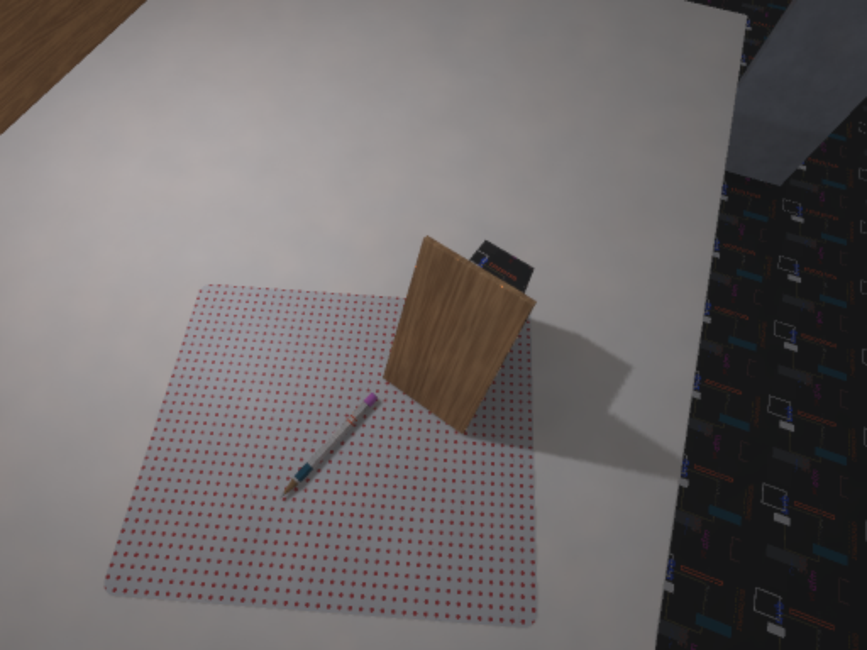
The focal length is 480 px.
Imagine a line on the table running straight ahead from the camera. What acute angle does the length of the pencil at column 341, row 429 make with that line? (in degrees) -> 37°.
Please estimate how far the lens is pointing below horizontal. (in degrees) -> 64°.
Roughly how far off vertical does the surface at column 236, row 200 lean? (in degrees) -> 90°.
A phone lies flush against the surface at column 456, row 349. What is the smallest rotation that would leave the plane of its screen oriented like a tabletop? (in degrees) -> 67°.
